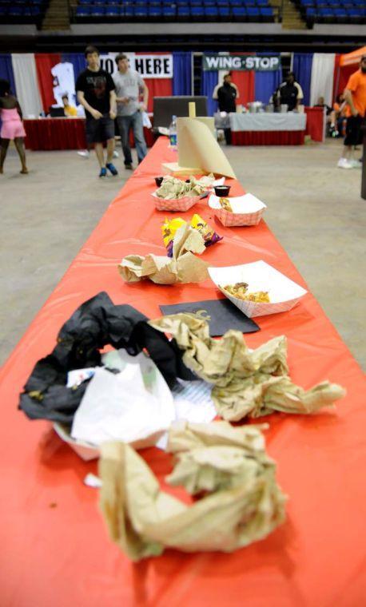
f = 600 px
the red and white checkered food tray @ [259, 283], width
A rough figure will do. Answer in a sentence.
Edge to edge, the red and white checkered food tray @ [259, 283] spans 11 cm.

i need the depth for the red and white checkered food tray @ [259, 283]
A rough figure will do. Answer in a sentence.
Seen from the camera, the red and white checkered food tray @ [259, 283] lies at a depth of 119 cm.

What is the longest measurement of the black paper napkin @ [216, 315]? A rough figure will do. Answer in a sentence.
The true length of the black paper napkin @ [216, 315], not its pixel size, is 18 cm.

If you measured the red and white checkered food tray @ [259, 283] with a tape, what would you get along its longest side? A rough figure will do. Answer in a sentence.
Along its longest axis, the red and white checkered food tray @ [259, 283] measures 18 cm.

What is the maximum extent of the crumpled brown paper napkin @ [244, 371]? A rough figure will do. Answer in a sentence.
Measured along its longest side, the crumpled brown paper napkin @ [244, 371] is about 27 cm.

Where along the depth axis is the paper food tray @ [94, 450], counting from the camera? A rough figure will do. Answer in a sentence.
The scene depth at the paper food tray @ [94, 450] is 75 cm.

